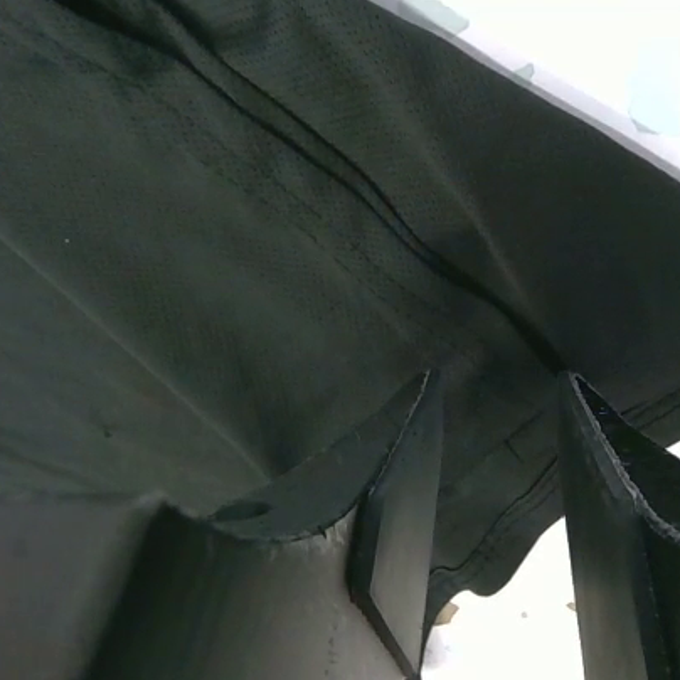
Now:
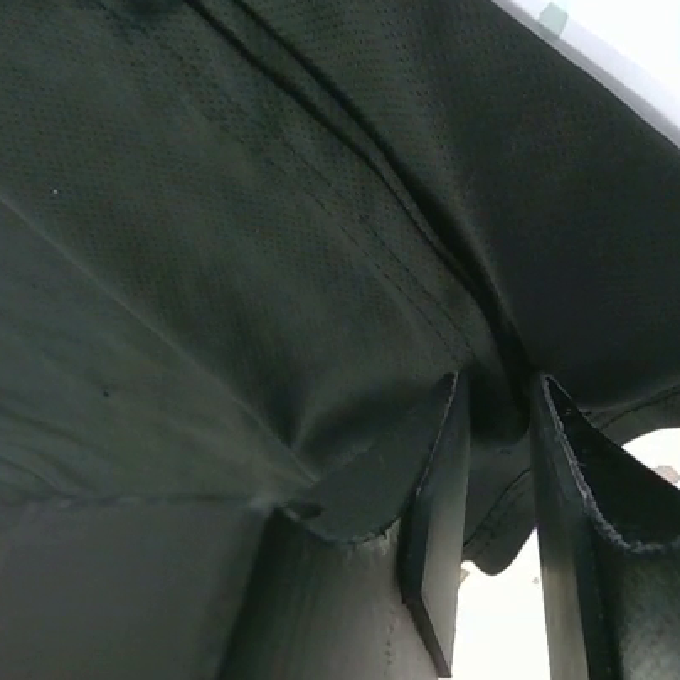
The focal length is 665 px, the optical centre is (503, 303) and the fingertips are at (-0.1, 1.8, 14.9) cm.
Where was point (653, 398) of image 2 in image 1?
[639, 422]
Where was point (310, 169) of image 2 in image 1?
[301, 204]
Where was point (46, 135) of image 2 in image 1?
[59, 188]
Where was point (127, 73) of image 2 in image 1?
[128, 127]
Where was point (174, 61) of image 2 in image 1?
[170, 114]
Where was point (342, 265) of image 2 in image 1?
[337, 294]
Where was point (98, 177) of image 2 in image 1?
[105, 228]
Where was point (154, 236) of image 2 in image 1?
[157, 279]
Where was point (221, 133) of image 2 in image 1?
[216, 177]
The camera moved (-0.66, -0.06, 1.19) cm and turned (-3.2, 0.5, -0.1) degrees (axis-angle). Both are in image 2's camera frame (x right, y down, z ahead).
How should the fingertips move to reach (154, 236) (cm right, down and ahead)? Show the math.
In image 1: (157, 279)
Lens distortion: small
Without the rotation = (157, 279) rotated by (3.2, -0.5, 0.1) degrees = (148, 241)
Shift in x = 148 − 154 = -6 px, too small to triangulate
Depth by eye ≈ 16.3 cm
Right of the camera ≈ -8.7 cm
Down from the camera ≈ -1.7 cm
Offset = (right, down, depth) − fingertips = (-8.7, -1.7, 16.3) − (-0.1, 1.8, 14.9) = (-8.6, -3.5, 1.4) cm
Between the fingers? no
